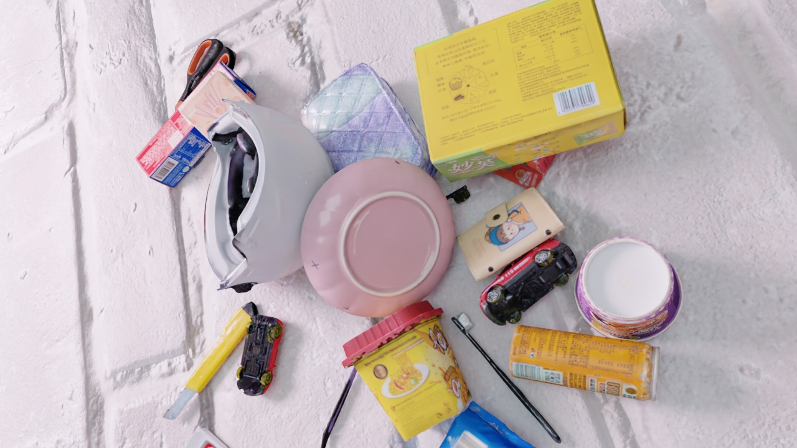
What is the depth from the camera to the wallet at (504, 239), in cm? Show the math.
Edges: (465, 259), (550, 205)
True size across the view ≈ 11.8 cm
Size in pixels = √((550 − 465)² + (259 − 205)²) = 101 px
Focal length ≈ 570 px
Depth = focal length × true size ÷ size in pixels = 570 × 11.8 ÷ 101 = 66.6 cm
